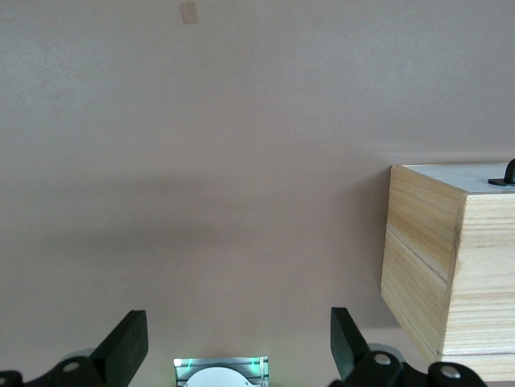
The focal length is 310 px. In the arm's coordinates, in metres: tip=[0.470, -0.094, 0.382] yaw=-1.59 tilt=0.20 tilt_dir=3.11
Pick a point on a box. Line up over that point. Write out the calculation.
Box: at (447, 282)
Where the gripper would land: (254, 170)
Error right in the picture ≈ 0.237 m
Error up in the picture ≈ -0.103 m
Picture right, in the arm's axes = (cos(yaw), sin(yaw)) = (cos(-1.59), sin(-1.59)) = (-0.019, -1.000)
Picture up, in the arm's axes = (-sin(yaw), cos(yaw)) = (1.000, -0.019)
Move = error right * picture right + error up * picture up = 0.237 * (-0.019, -1.000) + (-0.103) * (1.000, -0.019) = (-0.108, -0.235) m
Goal = tip + move = (0.470, -0.094) + (-0.108, -0.235) = (0.362, -0.329) m
Length of the move = sqrt((-0.108)^2 + (-0.235)^2) = 0.259 m
Already lined up (within 0.02 m)? 0.259 >= 0.02, so no
